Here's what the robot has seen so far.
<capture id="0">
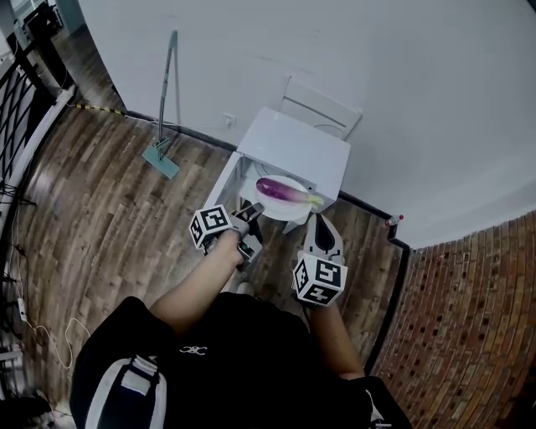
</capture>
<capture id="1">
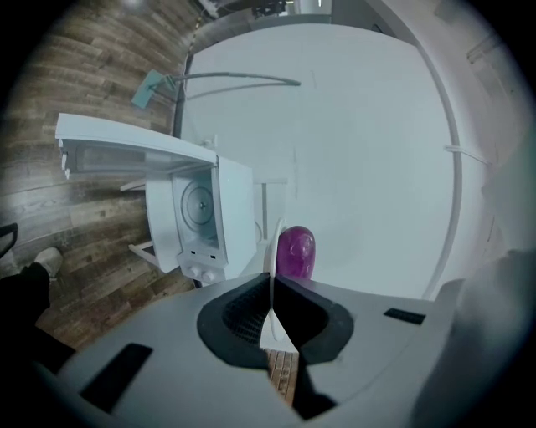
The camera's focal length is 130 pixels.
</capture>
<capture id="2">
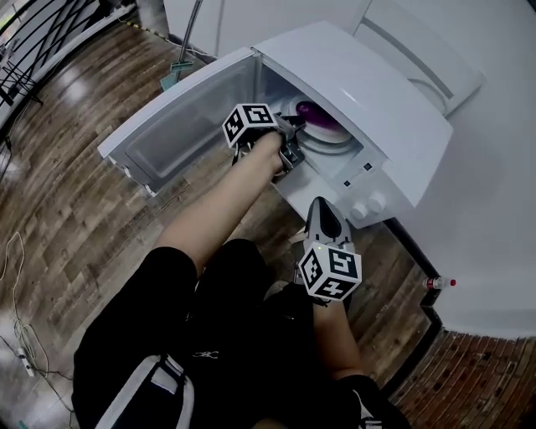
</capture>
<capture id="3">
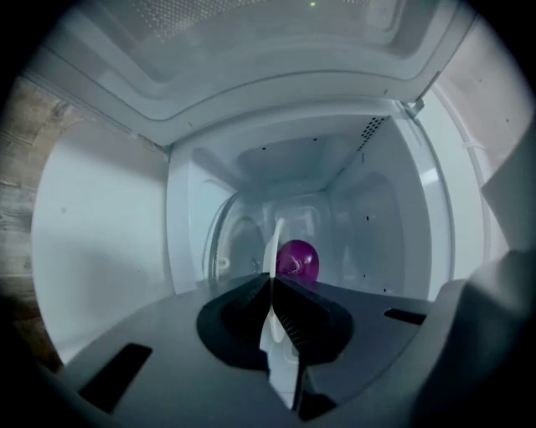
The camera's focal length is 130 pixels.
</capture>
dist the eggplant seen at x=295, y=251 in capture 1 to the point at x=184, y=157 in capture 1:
29.6 cm
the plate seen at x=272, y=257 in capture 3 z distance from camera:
10.7 cm
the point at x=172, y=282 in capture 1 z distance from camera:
75.4 cm
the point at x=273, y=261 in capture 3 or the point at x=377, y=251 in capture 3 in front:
the point at x=273, y=261 in capture 3
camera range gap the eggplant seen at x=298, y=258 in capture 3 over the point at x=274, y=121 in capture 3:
2.9 cm
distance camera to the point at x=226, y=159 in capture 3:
12.4 cm
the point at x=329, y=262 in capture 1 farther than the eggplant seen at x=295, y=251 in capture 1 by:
55.5 cm
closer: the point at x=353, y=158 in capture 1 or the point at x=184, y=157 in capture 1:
the point at x=184, y=157 in capture 1
